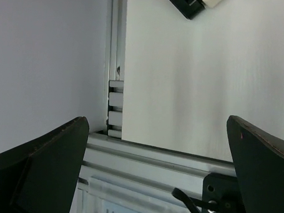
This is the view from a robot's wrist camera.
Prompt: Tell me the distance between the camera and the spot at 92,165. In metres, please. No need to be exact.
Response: 0.39 meters.

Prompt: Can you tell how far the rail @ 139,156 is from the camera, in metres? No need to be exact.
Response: Estimated at 0.34 meters.

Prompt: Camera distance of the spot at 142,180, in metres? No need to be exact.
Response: Roughly 0.34 meters.

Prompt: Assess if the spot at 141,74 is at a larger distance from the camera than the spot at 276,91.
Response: yes

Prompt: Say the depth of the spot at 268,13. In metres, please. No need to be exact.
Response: Its depth is about 0.23 meters.

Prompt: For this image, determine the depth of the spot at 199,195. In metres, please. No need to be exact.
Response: The spot at 199,195 sits about 0.29 meters away.

